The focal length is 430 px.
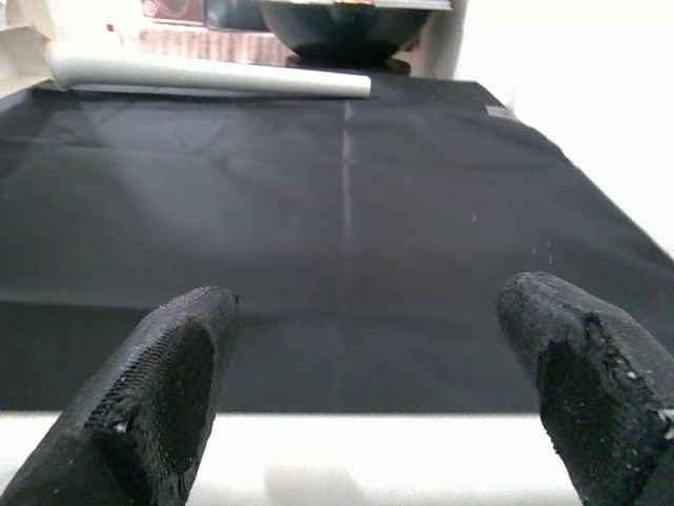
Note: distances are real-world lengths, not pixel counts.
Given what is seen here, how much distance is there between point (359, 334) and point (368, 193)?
6.70 inches

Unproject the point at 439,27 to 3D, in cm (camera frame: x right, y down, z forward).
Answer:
(22.2, -48.5, 92.6)

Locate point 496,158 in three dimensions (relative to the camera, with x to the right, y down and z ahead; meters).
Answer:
(0.167, -0.097, 0.449)

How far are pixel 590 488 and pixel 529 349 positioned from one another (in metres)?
0.026

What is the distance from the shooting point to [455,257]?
274 millimetres

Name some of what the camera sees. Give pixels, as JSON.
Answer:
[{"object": "white leg", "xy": [317, 458]}]

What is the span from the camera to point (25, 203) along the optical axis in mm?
299

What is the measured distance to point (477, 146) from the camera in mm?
479

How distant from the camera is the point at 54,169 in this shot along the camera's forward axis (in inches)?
13.97

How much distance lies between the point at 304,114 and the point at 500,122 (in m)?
0.246

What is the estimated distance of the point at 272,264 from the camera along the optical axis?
25.4cm

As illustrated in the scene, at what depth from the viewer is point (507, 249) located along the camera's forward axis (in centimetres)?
28.9

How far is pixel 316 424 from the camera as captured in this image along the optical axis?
0.165 m

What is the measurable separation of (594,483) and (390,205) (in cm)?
27.8

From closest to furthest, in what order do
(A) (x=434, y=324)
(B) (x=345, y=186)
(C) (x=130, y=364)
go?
(C) (x=130, y=364)
(A) (x=434, y=324)
(B) (x=345, y=186)

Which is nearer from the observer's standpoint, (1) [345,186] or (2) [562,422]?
(2) [562,422]

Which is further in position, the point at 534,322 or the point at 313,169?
the point at 313,169

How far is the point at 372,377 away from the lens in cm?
18.4
